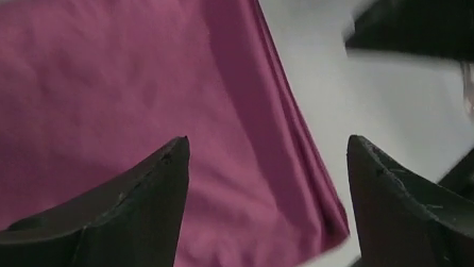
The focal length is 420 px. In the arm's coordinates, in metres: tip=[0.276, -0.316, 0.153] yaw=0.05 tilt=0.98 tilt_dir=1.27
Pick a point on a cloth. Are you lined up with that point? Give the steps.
Cloth: pixel (60, 85)
Where the gripper would land if lowered straight down: (172, 118)
Offset right in the picture ~ -0.067 m
Offset up in the picture ~ 0.022 m
Picture right, in the arm's axes = (cos(yaw), sin(yaw)) = (cos(0.05), sin(0.05)) = (0.999, 0.050)
Picture up, in the arm's axes = (-sin(yaw), cos(yaw)) = (-0.050, 0.999)
Move = offset right * picture right + offset up * picture up = -0.067 * (0.999, 0.050) + 0.022 * (-0.050, 0.999) = (-0.068, 0.019) m
New position = tip + move = (0.276, -0.316) + (-0.068, 0.019) = (0.208, -0.297) m
Distance to move = sqrt((-0.068)**2 + 0.019**2) = 0.071 m
Lined up (within 0.02 m)? 0.071 >= 0.02, so no
